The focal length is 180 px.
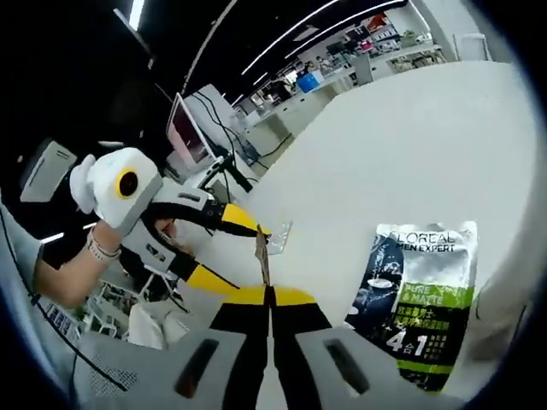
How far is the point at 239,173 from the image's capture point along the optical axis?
2.295 ft

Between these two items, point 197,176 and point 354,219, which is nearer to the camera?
point 354,219

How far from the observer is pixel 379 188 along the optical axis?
220 millimetres

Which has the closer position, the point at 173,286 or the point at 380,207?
the point at 380,207

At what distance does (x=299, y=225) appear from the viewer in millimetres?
278

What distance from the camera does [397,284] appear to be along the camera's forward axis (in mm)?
118

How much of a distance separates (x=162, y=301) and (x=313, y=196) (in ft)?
3.023

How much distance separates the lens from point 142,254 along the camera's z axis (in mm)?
133

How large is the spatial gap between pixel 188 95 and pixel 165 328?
199.84 inches

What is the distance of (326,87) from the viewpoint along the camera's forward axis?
7.545ft

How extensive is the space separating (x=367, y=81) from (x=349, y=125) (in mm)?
1571

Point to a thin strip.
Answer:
(262, 256)

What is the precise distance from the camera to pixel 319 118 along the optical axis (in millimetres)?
695

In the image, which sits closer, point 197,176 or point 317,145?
point 317,145

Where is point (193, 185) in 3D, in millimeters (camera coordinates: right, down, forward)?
(-225, -55, 484)

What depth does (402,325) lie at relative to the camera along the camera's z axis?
0.292ft

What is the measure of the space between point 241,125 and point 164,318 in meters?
3.786

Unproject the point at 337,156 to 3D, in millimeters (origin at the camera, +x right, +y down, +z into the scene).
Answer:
(140, -103, 358)
